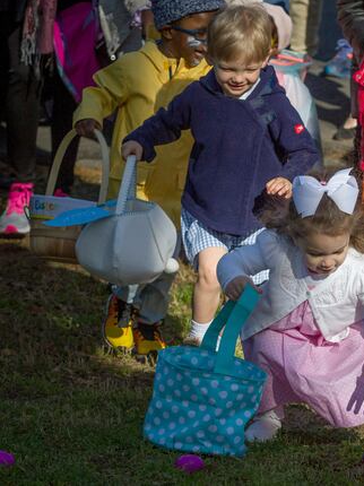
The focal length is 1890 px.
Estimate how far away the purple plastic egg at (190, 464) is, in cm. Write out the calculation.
Endpoints: (175, 463), (204, 463)
Actual span ≈ 10.2 cm
Apparent span = 204 - 175 = 29 px
Depth = focal length × actual span / apparent span = 1890 × 10.2 / 29 = 664.8 cm
